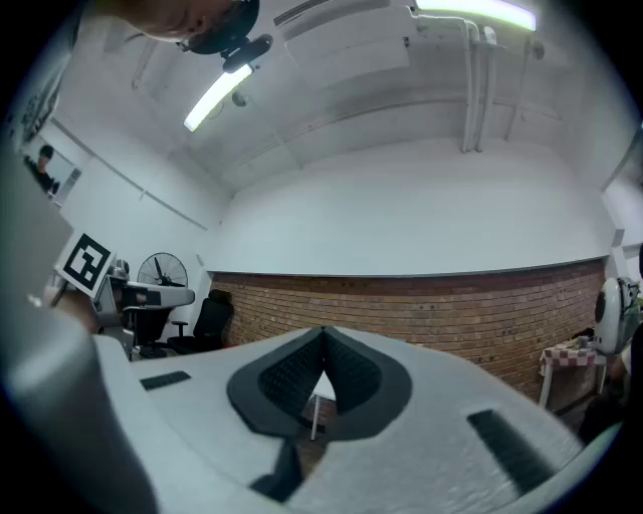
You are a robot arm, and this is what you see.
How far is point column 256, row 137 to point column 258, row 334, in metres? 2.60
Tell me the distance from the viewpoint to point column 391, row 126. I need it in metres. 1.37
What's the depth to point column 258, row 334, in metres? 1.48
